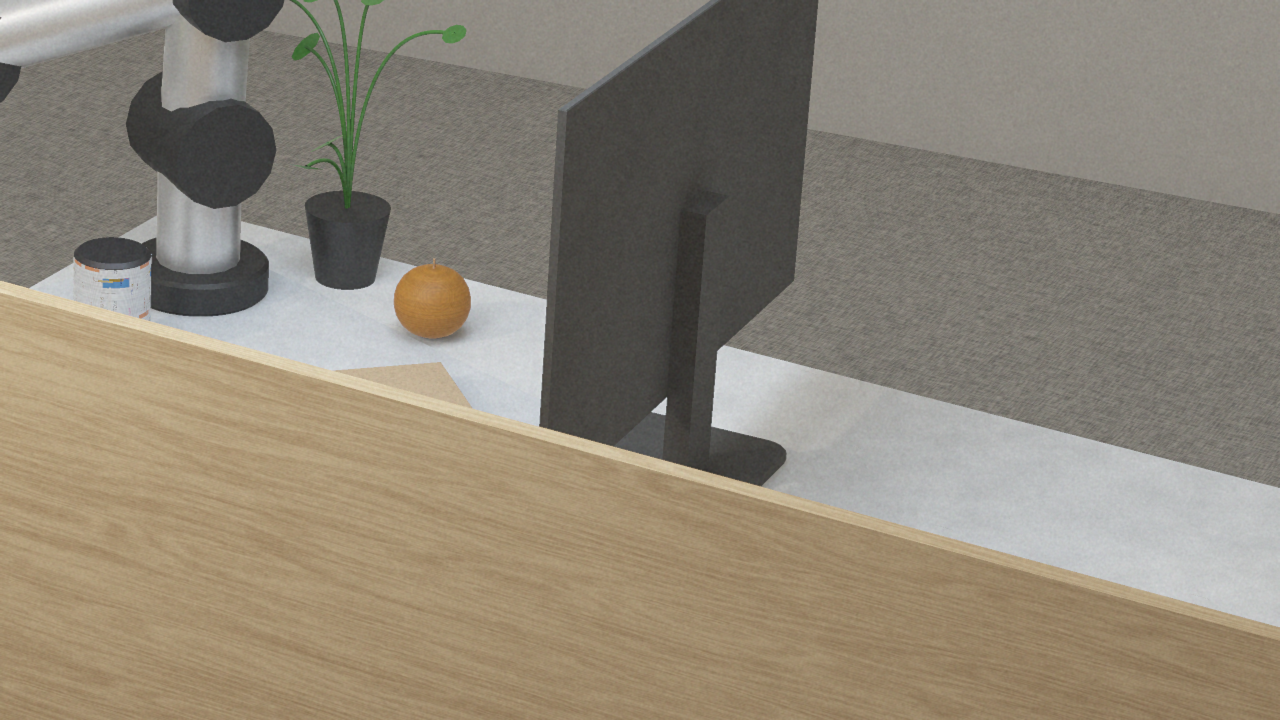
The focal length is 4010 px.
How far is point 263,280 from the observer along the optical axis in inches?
158.66

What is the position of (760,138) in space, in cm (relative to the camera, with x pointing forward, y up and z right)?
(375.3, 20.7, 11.3)

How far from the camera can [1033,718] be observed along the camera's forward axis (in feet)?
9.715

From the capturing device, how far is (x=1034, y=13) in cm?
672.4

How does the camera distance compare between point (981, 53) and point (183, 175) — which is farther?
point (981, 53)

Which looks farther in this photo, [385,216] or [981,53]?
[981,53]

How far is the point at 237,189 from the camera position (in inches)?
156.16

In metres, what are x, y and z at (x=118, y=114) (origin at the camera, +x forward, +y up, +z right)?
(6.787, 0.415, -0.882)

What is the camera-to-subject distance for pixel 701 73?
140.37 inches

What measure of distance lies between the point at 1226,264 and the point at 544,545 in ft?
11.647

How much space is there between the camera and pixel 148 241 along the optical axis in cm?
407.5

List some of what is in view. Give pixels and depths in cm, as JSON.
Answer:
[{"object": "monitor", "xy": [676, 230], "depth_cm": 359.4}]

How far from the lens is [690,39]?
3520mm

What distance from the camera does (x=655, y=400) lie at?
11.946 feet

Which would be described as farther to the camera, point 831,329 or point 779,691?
point 831,329

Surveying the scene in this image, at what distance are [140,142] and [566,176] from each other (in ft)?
2.632

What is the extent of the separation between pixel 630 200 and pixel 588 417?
19.3cm

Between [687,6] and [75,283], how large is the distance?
3184 mm
